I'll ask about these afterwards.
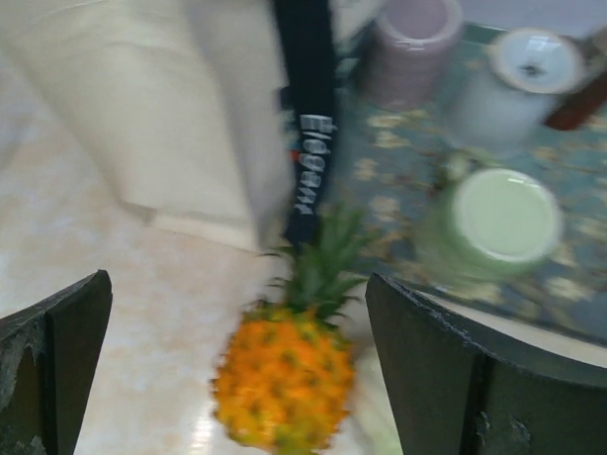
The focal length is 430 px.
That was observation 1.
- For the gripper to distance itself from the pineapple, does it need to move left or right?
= left
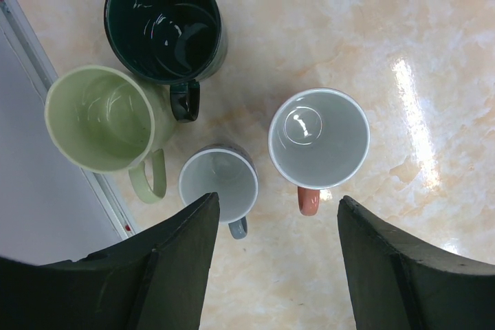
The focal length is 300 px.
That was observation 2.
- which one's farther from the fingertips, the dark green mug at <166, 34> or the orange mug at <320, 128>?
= dark green mug
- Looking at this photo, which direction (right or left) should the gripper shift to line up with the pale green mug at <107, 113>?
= left
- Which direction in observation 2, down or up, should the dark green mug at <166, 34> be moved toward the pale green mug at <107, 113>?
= down
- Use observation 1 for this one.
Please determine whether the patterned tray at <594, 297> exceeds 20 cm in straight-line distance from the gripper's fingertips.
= Yes.
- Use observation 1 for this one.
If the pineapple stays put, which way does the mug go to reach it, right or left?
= left
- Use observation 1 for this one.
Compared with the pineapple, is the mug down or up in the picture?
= up
